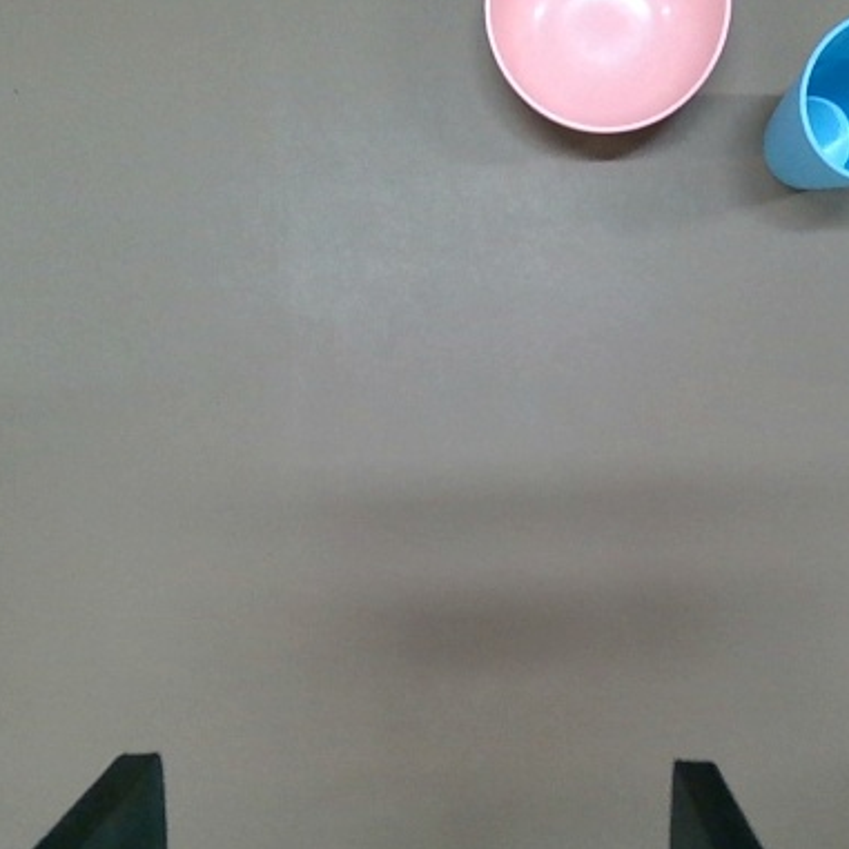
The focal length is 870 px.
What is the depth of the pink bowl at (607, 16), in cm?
48.3
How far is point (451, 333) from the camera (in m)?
0.549
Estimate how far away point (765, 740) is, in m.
0.588
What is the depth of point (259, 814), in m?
0.602
